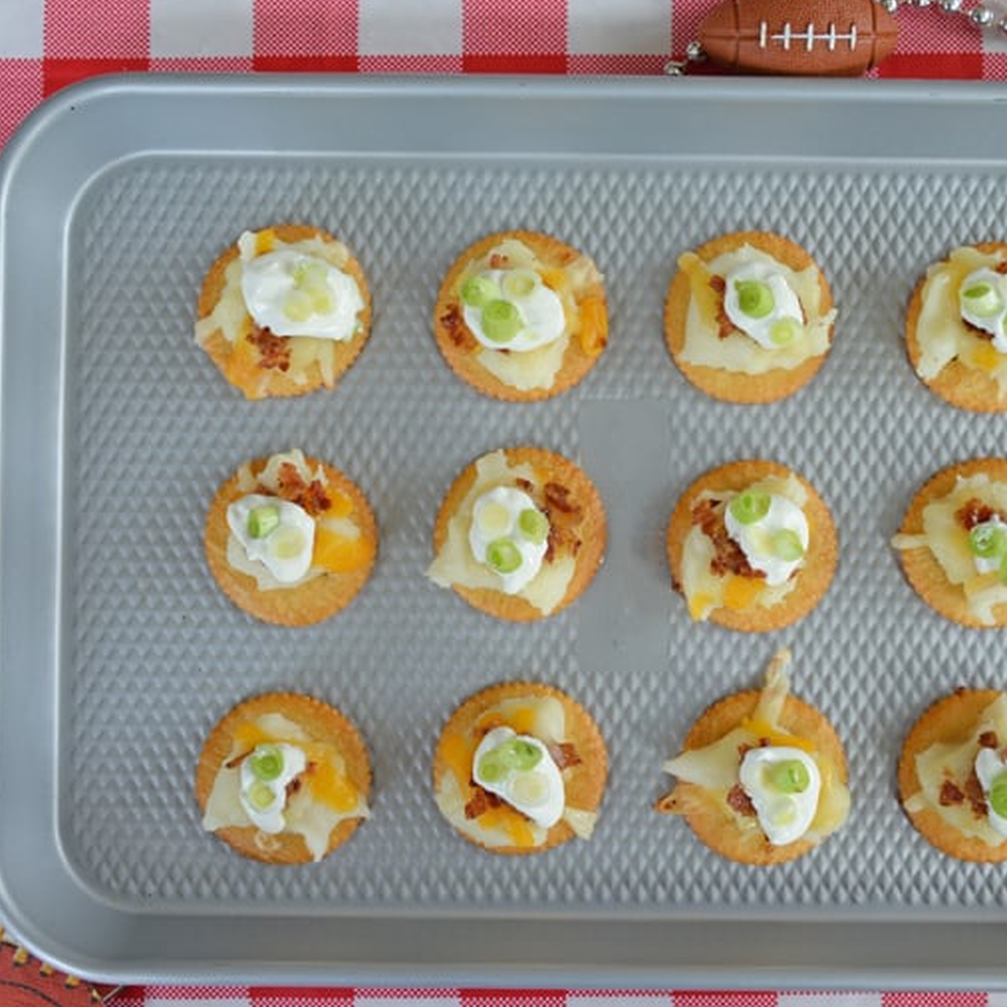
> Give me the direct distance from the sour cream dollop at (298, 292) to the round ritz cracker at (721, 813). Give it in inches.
That's roughly 6.9in.
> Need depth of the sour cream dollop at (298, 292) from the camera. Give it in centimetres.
The sour cream dollop at (298, 292) sits about 48.9cm away.
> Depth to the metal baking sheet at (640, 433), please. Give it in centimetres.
I'd estimate 50.8cm.
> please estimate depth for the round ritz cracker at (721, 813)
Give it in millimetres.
497mm from the camera.
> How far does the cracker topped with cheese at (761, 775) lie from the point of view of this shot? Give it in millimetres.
Approximately 483mm.
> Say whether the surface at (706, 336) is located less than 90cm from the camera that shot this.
yes
